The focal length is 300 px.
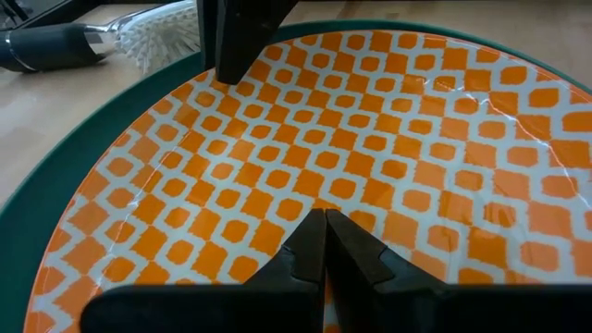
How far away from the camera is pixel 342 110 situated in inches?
6.30

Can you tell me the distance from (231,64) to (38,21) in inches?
13.98

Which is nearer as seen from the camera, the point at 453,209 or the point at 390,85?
the point at 453,209

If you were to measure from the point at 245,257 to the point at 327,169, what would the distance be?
5.3 cm

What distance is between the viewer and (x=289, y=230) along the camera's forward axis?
12.5 centimetres

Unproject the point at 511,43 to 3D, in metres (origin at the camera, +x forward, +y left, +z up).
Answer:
(0.189, -0.135, 0.080)

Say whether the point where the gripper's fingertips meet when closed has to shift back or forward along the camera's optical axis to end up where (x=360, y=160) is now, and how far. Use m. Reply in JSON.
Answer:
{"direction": "forward", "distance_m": 0.030}

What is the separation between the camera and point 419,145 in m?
0.14

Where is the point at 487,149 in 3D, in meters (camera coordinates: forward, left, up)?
(0.130, -0.082, 0.009)

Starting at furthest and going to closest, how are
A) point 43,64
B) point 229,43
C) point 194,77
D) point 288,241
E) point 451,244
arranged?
point 43,64 → point 194,77 → point 229,43 → point 451,244 → point 288,241

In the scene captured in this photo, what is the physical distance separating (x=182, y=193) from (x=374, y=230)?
3.57 inches

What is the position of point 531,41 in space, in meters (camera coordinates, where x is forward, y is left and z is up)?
(0.186, -0.146, 0.081)

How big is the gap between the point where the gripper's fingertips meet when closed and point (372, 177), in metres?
0.04

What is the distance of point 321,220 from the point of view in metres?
0.09

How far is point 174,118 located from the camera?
0.534 ft

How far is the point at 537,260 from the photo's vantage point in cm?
10.1

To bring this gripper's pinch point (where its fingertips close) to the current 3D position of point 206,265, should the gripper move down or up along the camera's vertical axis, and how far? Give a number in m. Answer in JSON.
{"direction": "down", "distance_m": 0.020}

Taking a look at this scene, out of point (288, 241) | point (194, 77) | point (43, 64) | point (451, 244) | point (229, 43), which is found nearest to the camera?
point (288, 241)

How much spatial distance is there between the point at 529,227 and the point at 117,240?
0.17 meters

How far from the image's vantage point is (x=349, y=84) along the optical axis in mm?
166

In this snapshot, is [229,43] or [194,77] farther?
[194,77]

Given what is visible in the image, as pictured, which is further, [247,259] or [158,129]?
[158,129]

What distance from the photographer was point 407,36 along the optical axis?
0.502 feet

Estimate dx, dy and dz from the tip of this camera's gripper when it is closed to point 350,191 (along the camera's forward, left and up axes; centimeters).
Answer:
(2.0, -1.2, 0.9)

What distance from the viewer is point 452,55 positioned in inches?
5.75

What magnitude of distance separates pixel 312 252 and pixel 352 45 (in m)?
0.13

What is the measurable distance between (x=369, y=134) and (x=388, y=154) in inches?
0.60
